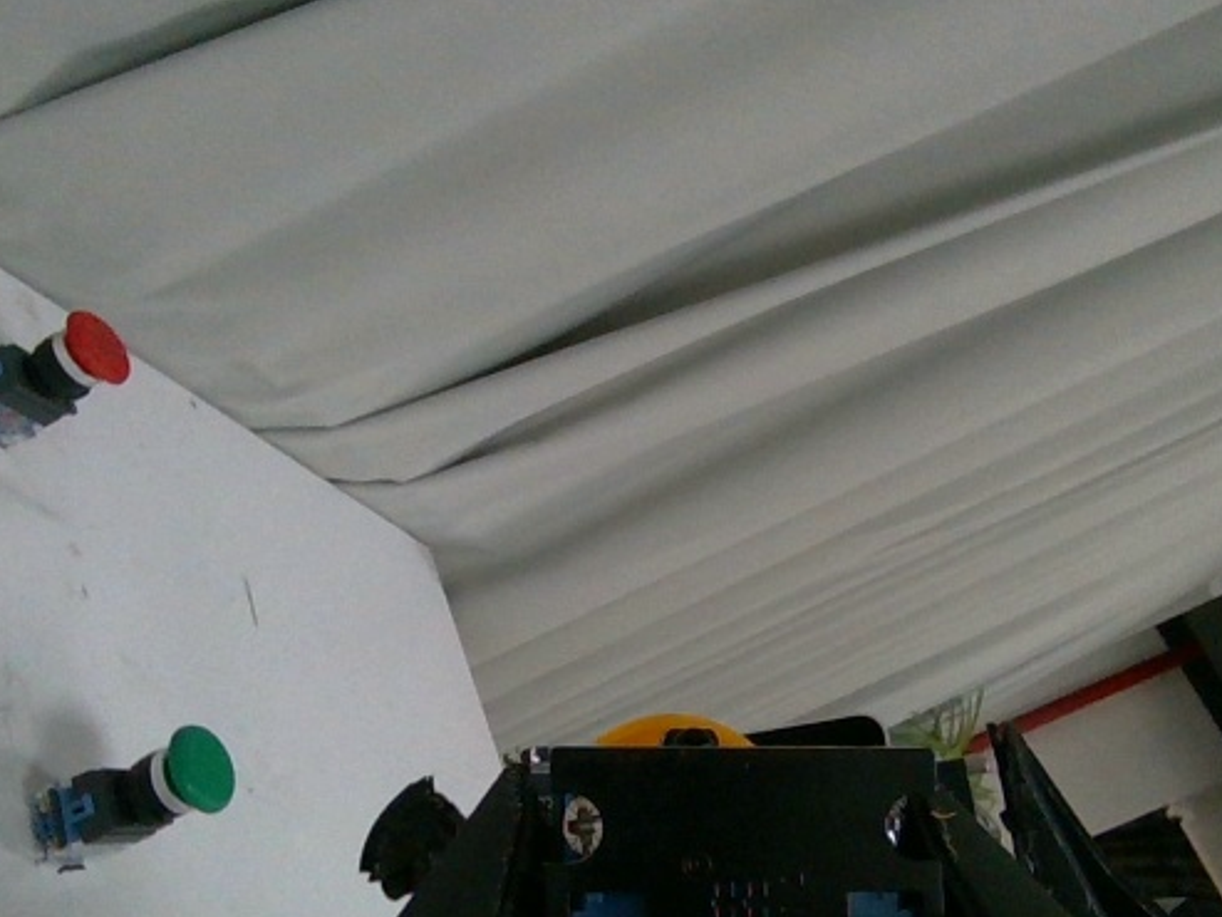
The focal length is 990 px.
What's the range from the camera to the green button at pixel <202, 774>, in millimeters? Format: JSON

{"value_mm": 406}

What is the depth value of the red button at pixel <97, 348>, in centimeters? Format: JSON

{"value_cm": 46.5}

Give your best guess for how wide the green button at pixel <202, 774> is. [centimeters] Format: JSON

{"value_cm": 2.9}

